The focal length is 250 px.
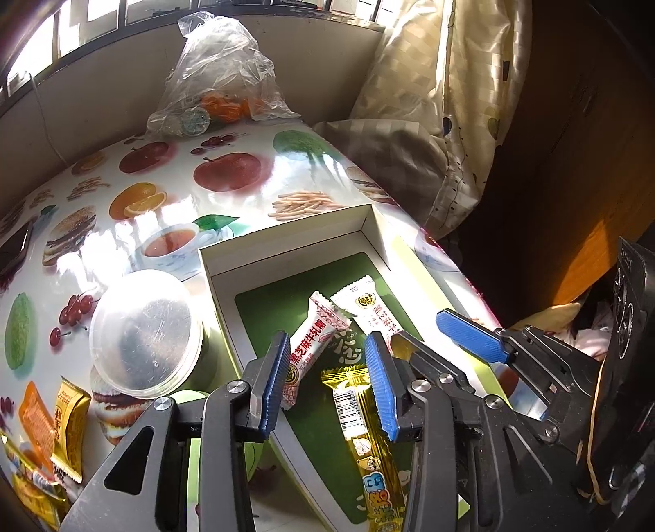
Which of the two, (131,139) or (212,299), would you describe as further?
(131,139)

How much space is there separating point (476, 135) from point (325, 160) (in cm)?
37.9

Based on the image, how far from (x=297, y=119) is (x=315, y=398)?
1.342ft

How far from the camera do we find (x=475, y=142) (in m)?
0.420

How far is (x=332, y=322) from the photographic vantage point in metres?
0.165

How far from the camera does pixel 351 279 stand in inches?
8.04

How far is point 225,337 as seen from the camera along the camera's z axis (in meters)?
0.129

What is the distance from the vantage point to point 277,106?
0.970ft

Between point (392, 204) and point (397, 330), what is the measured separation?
16.3 centimetres

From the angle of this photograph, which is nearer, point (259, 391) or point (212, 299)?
point (259, 391)

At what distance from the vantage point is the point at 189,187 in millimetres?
239

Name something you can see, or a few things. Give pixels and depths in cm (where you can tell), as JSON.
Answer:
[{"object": "gold snack stick", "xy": [362, 424], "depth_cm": 12.6}, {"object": "shallow white box", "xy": [286, 238], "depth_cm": 19.2}, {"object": "round clear-lidded tub", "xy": [143, 332]}, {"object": "plastic bag", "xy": [221, 83], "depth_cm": 24.8}]

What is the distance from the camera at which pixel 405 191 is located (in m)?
0.509

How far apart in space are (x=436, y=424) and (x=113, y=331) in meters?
0.146

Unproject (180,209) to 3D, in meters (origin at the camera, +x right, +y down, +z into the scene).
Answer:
(-0.146, -0.066, 0.219)

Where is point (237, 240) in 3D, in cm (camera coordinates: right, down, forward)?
(-6.1, -2.4, 16.7)

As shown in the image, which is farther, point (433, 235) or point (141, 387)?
point (433, 235)

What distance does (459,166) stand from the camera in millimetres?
453
